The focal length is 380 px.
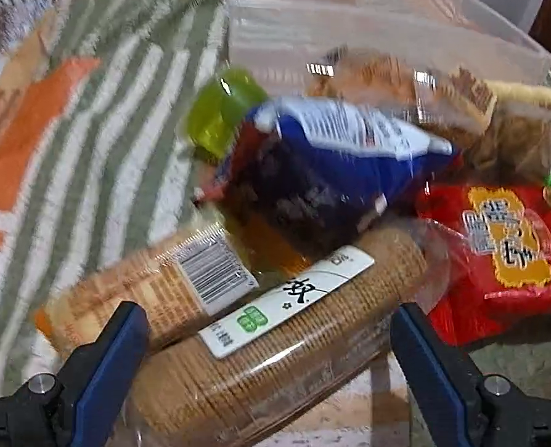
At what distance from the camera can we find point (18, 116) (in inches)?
10.45

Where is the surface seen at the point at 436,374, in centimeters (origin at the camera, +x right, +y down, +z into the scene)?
(3.7, 3.5, 7.7)

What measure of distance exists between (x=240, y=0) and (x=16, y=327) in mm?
208

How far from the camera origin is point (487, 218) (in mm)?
151

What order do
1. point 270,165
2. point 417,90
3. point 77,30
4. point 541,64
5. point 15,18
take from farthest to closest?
point 15,18, point 77,30, point 541,64, point 417,90, point 270,165

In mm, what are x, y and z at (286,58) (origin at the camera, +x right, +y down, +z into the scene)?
(7, -106, 227)

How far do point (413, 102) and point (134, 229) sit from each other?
0.138 meters

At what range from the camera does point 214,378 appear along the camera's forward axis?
95 millimetres

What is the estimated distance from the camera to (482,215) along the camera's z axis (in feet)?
0.503

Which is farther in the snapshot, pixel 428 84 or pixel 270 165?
pixel 428 84

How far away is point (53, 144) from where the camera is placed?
197 mm

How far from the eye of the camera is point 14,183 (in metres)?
0.180

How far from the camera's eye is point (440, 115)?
0.162 meters

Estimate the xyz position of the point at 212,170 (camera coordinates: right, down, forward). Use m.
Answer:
(-0.033, -0.028, 0.194)

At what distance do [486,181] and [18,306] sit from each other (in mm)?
259

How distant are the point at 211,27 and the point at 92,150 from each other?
184 mm

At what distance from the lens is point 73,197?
18.0 centimetres

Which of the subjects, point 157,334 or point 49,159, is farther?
point 49,159

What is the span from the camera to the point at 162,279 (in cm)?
10.9

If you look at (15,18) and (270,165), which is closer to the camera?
(270,165)

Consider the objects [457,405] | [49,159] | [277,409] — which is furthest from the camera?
[49,159]

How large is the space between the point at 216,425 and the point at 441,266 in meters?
0.097

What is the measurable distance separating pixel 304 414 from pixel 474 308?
7.4 centimetres
